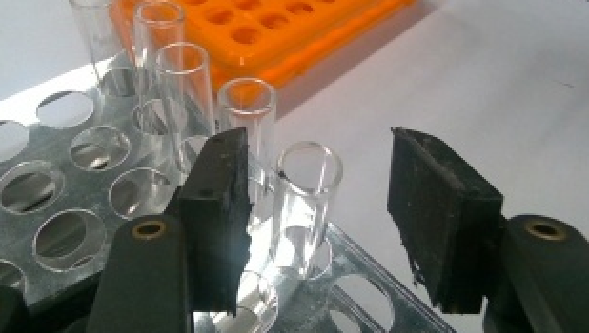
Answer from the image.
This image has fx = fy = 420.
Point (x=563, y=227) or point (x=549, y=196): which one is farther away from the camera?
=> point (x=549, y=196)
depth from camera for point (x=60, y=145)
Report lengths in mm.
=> 132
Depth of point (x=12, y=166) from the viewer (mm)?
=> 125
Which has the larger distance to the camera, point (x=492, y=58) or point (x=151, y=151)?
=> point (x=492, y=58)
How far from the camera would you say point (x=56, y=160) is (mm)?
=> 128
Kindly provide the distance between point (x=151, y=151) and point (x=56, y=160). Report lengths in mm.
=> 29
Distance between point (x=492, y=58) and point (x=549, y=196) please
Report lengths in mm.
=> 133
